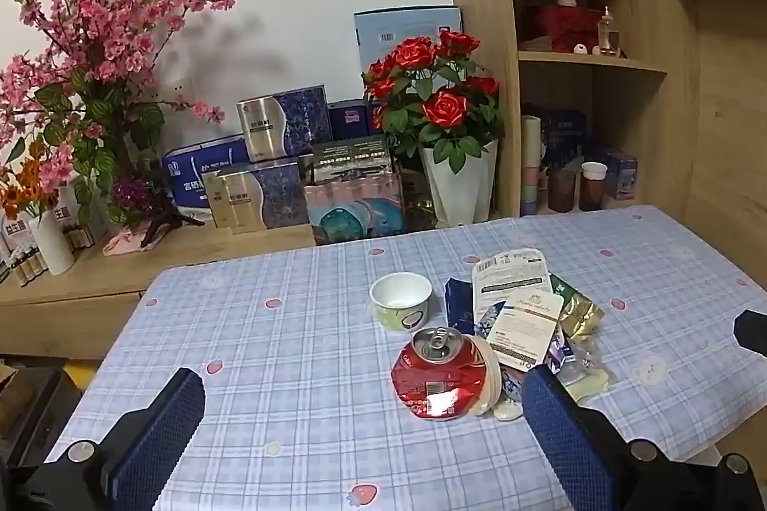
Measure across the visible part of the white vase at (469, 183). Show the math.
Physical size: about 13.9 cm
Endpoints: (430, 188), (493, 181)
Apparent size = sqrt((493 - 430)^2 + (188 - 181)^2) = 63 px
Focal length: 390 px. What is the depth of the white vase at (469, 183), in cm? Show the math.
Depth = focal length * physical size / apparent size = 390 * 13.9 / 63 = 86.0 cm
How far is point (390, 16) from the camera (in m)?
0.84
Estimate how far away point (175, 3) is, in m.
0.70
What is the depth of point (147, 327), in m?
0.63
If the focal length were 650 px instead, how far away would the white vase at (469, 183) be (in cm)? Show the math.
Depth = focal length * physical size / apparent size = 650 * 13.9 / 63 = 143.4 cm
